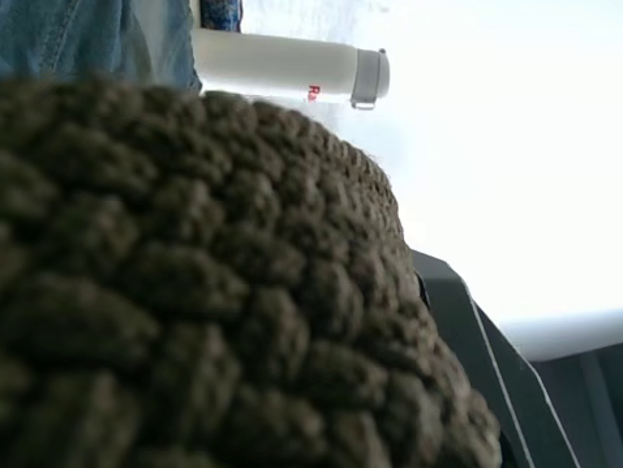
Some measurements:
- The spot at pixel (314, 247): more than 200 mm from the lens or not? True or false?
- False
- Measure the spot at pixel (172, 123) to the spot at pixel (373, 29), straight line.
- ~747 mm
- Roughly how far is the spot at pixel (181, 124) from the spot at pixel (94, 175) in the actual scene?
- ~15 mm
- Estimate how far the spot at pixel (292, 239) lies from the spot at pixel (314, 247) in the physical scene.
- ~3 mm
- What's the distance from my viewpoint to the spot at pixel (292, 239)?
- ~69 mm
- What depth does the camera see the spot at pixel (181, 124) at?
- ~71 mm
